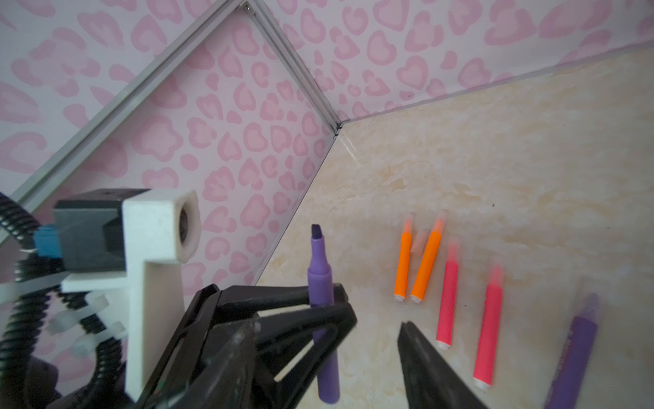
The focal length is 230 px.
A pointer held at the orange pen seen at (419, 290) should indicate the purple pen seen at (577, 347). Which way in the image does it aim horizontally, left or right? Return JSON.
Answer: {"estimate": "right"}
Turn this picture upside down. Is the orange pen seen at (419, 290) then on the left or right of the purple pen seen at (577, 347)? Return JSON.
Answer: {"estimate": "right"}
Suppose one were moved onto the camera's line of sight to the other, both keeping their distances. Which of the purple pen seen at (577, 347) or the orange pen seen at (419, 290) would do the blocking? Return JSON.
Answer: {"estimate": "the purple pen"}
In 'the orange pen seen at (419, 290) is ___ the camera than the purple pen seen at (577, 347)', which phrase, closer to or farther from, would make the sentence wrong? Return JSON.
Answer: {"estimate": "closer to"}
